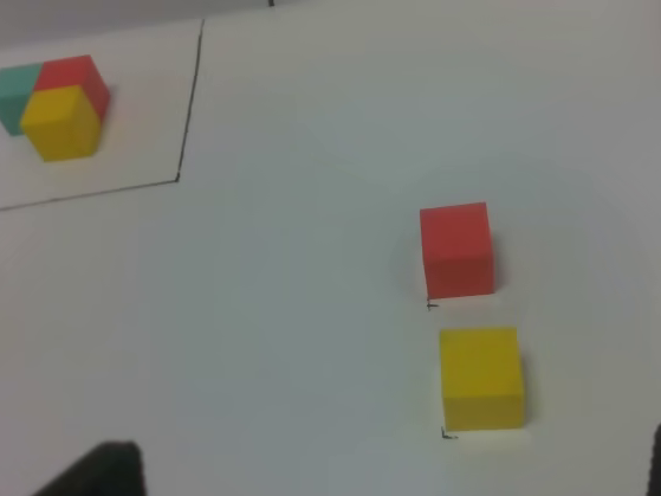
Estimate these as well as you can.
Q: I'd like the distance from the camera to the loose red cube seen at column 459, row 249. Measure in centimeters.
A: It's 40.7 centimeters away.
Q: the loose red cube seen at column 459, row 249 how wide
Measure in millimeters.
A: The loose red cube seen at column 459, row 249: about 39 millimeters.
